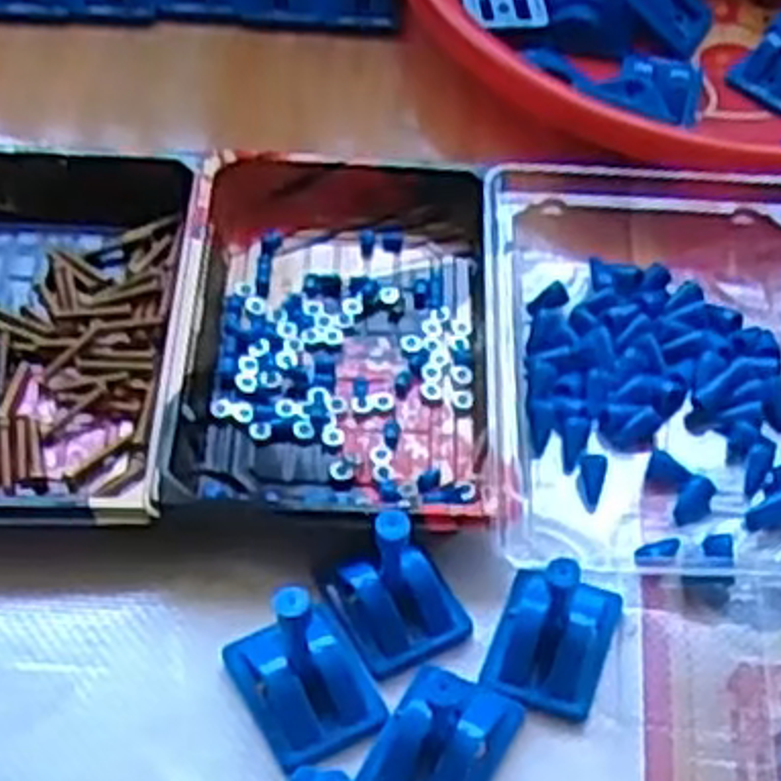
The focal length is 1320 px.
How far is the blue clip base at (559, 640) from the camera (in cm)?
39.2
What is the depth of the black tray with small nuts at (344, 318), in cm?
44.9
